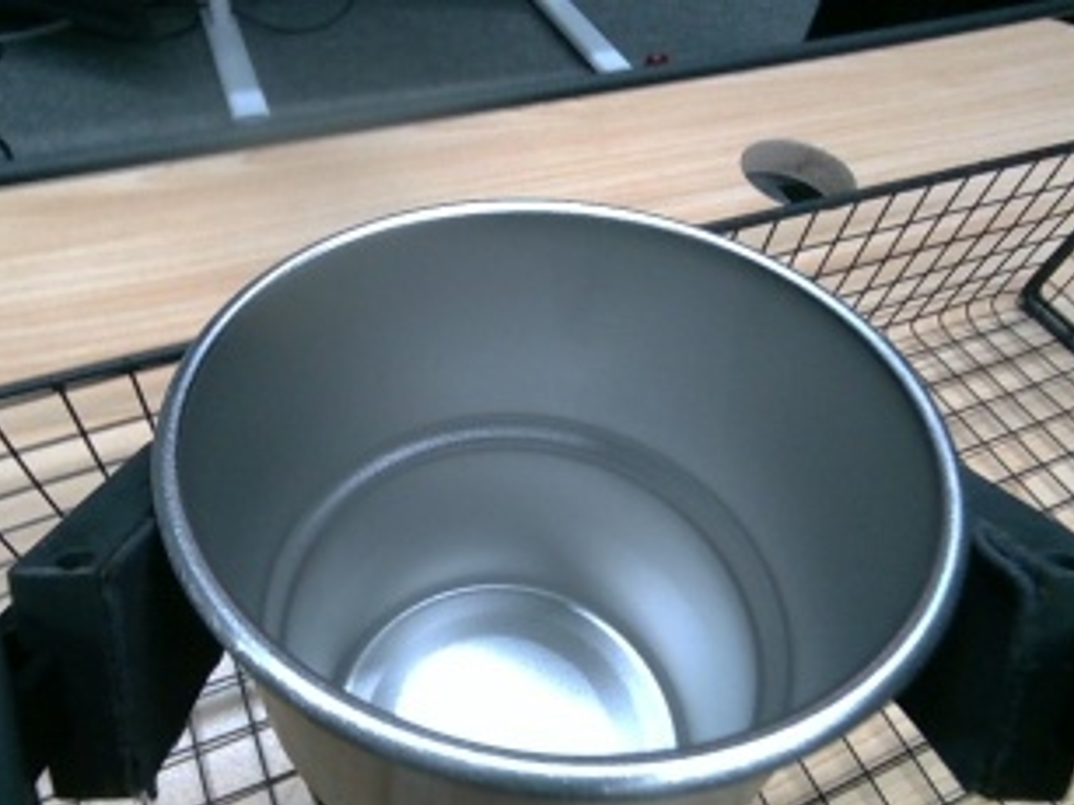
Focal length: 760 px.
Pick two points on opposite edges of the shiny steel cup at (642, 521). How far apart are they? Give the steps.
Actual size ~ 6.4 cm
Edge pixels: (162, 521), (963, 521)
Size in the image = 963 - 162 = 801 px
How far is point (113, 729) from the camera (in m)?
0.066
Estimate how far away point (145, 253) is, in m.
0.267
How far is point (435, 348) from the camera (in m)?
0.102
